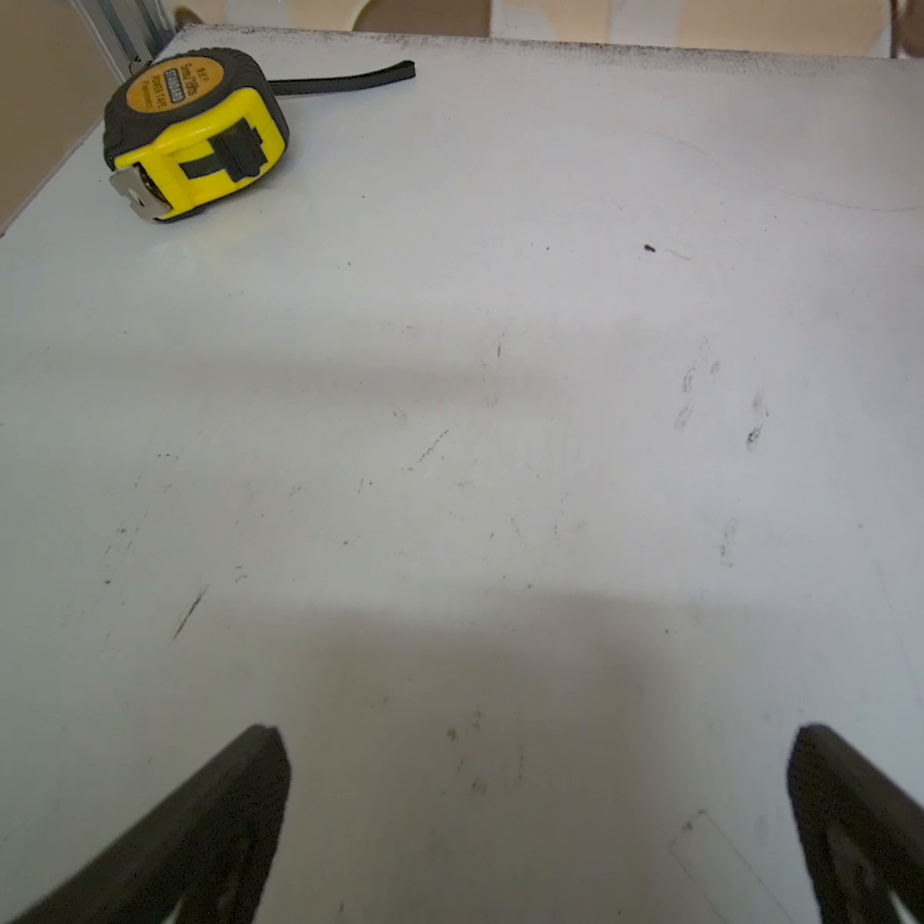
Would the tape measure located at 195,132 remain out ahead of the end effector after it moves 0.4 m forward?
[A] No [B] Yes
[A]

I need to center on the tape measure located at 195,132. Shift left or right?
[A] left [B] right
[A]

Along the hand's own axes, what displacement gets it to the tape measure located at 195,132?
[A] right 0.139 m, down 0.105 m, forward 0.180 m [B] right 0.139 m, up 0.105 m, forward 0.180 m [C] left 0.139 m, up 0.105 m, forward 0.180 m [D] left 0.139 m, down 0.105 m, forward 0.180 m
[C]

